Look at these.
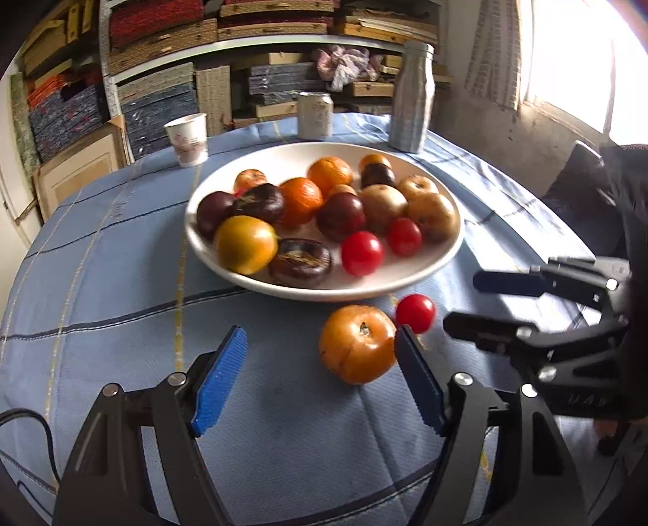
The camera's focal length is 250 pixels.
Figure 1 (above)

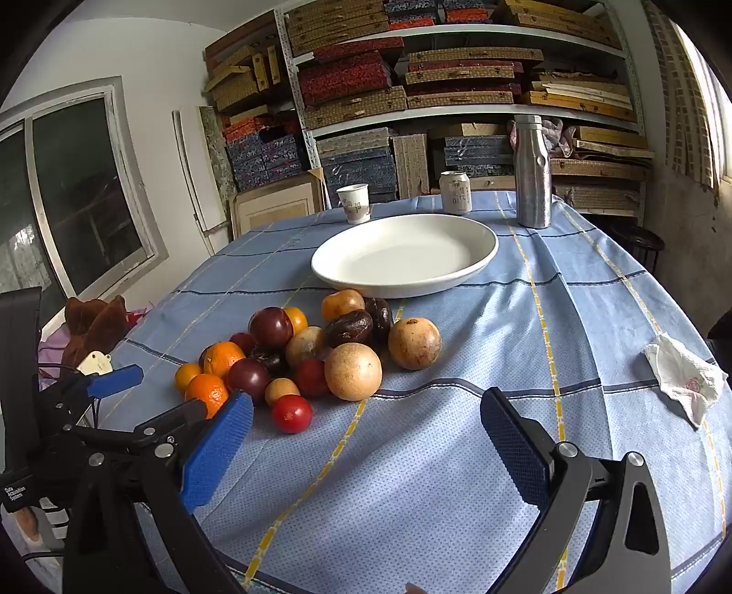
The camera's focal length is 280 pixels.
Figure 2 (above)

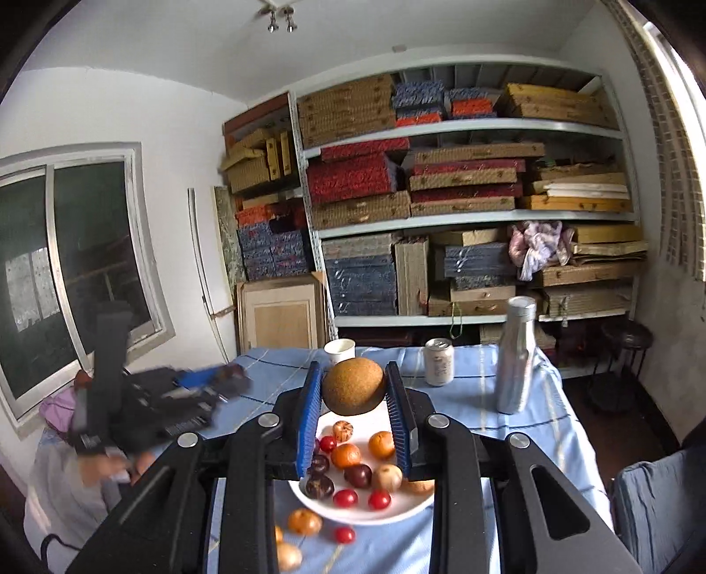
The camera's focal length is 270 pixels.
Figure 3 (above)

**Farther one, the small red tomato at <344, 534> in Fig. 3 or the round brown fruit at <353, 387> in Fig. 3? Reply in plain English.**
Of the small red tomato at <344, 534> in Fig. 3 and the round brown fruit at <353, 387> in Fig. 3, the one farther from the camera is the small red tomato.

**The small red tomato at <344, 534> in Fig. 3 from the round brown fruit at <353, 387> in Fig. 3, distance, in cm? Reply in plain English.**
The actual distance between the small red tomato at <344, 534> in Fig. 3 and the round brown fruit at <353, 387> in Fig. 3 is close to 28.4 cm.

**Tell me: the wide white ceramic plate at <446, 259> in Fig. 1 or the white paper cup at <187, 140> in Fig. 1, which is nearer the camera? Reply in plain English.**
Out of the wide white ceramic plate at <446, 259> in Fig. 1 and the white paper cup at <187, 140> in Fig. 1, closest to the camera is the wide white ceramic plate.

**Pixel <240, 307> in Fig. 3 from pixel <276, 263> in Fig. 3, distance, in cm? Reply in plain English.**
Between pixel <240, 307> in Fig. 3 and pixel <276, 263> in Fig. 3, the distance is 37.7 cm.

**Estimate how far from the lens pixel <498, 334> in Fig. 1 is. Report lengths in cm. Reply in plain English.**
The range from the camera to pixel <498, 334> in Fig. 1 is 9.4 cm.

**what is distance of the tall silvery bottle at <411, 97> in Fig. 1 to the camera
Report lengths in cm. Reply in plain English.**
From the lens, the tall silvery bottle at <411, 97> in Fig. 1 is about 32.8 cm away.

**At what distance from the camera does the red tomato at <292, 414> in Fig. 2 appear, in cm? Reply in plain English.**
The camera is separated from the red tomato at <292, 414> in Fig. 2 by 18.3 cm.

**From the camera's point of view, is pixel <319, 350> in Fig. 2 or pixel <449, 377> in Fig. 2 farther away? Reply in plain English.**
Out of pixel <449, 377> in Fig. 2 and pixel <319, 350> in Fig. 2, the one further from the camera is pixel <319, 350> in Fig. 2.

